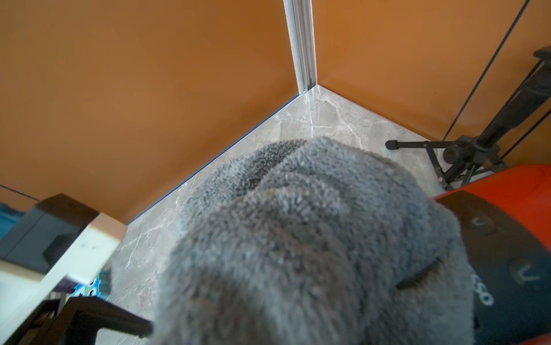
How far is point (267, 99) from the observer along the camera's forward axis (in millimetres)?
523

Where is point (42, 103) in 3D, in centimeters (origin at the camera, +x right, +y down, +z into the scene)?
(-34.4, -9.2, 29.1)

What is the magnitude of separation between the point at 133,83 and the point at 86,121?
0.329ft

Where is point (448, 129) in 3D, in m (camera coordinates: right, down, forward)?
(0.313, -0.064, 0.338)

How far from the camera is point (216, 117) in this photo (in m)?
0.463

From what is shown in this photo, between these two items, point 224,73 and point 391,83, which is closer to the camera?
point 391,83

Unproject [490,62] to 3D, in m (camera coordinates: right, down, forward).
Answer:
(0.285, -0.128, 0.249)

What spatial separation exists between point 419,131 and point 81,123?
2.029 feet

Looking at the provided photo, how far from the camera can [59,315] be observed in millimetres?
131

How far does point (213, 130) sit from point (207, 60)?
14.6 centimetres

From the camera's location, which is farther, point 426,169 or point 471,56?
point 426,169

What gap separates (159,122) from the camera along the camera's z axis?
1.307 ft

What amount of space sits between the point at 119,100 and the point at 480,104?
581 mm

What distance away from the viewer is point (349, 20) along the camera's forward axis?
370 millimetres

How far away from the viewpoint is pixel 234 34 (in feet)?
1.283

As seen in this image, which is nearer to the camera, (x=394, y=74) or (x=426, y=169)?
(x=426, y=169)

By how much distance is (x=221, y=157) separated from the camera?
0.468 metres

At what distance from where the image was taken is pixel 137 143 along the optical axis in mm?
395

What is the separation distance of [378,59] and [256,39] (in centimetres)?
25.2

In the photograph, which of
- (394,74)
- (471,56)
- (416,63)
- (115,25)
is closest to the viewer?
(471,56)

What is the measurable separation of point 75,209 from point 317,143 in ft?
0.479

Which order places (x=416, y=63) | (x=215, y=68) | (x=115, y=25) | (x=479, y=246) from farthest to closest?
(x=215, y=68), (x=416, y=63), (x=115, y=25), (x=479, y=246)

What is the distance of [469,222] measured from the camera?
0.321 ft
